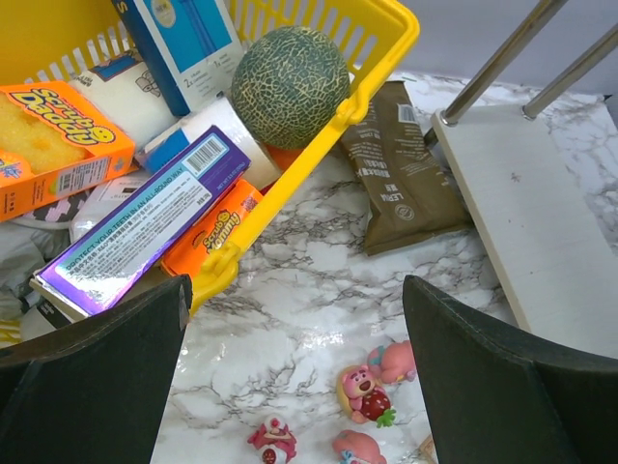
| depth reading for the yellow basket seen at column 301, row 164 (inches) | 11 |
